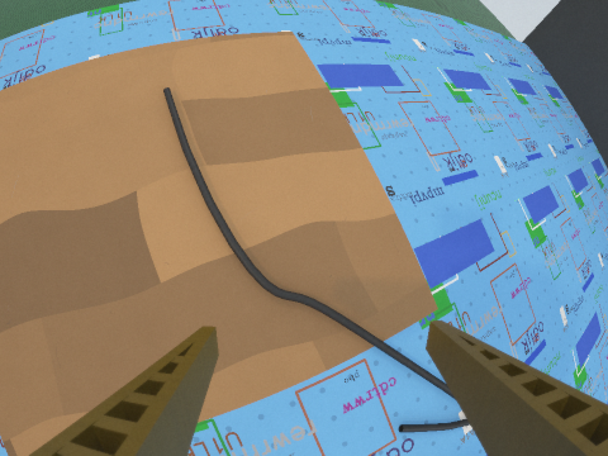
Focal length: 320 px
Prompt: Looking through the gripper camera, what's the vertical distance between the gripper's aim line and point (108, 351)? (in cm) No need to be exact.
Response: 4 cm down.

Prompt: How far must you still advance to be level with point (435, 151)? (in cm) No need to be exact.
Response: About 18 cm.

Prompt: In the direction the fingers point, how far is point (248, 321) ahead of the jaws? (in cm) No need to be exact.
Response: About 7 cm.

Prompt: how far forward along the gripper's axis is point (108, 351) relative to the finger tips
(in cm) No need to be exact.
Response: About 4 cm.

